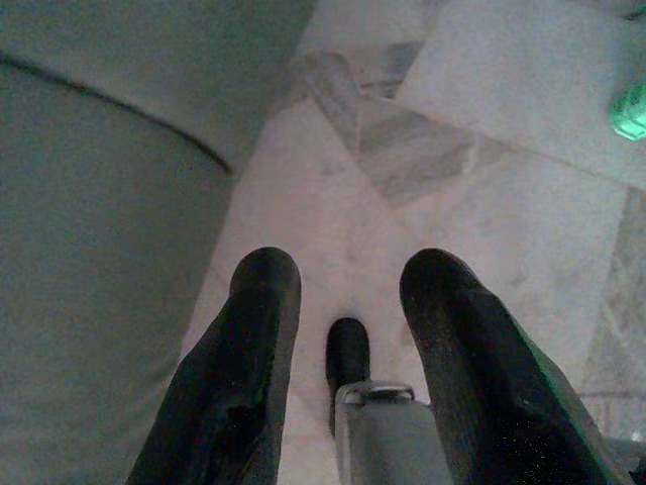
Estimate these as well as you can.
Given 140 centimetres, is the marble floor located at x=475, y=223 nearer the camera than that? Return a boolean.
true
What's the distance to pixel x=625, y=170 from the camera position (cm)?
71.8 centimetres
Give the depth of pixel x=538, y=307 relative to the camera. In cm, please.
69.4 centimetres
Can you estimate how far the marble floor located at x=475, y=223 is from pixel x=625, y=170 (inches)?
11.4 inches
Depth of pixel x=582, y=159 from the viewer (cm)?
71.7 centimetres
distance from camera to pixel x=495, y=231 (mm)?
703 millimetres
